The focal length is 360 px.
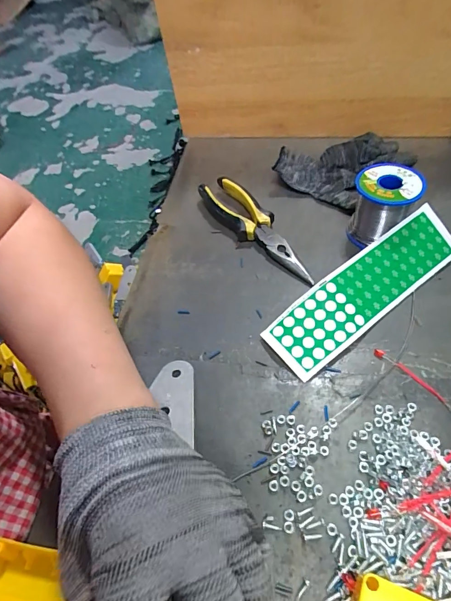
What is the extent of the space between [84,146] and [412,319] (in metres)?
2.702

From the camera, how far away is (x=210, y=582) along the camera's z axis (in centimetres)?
12.9

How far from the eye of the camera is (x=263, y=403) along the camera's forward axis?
0.286 metres

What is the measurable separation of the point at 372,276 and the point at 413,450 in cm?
16.2

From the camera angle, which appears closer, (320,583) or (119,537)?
(119,537)

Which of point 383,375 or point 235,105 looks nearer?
point 383,375

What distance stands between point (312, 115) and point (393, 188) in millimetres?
221

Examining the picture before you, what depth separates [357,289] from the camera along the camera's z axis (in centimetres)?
33.0

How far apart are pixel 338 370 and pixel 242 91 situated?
1.352 feet

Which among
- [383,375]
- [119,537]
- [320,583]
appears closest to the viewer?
[119,537]

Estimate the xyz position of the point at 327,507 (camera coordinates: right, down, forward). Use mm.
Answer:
(71, 144, 233)

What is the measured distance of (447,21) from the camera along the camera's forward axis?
1.359 feet

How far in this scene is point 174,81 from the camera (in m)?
0.532

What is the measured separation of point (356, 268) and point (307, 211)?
12.6 cm

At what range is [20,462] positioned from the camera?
0.267 metres

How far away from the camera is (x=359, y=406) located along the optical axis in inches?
10.80

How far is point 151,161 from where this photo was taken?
7.167 ft

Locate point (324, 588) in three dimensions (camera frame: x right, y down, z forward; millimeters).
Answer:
(62, 178, 206)

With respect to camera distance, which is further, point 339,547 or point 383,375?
point 383,375

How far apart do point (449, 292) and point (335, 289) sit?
0.118 m

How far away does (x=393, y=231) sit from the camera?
14.01 inches

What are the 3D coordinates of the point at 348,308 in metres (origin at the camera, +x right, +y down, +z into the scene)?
(0.114, 0.008, 0.319)

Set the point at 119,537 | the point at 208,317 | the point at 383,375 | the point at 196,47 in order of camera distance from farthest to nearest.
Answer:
the point at 196,47 → the point at 208,317 → the point at 383,375 → the point at 119,537
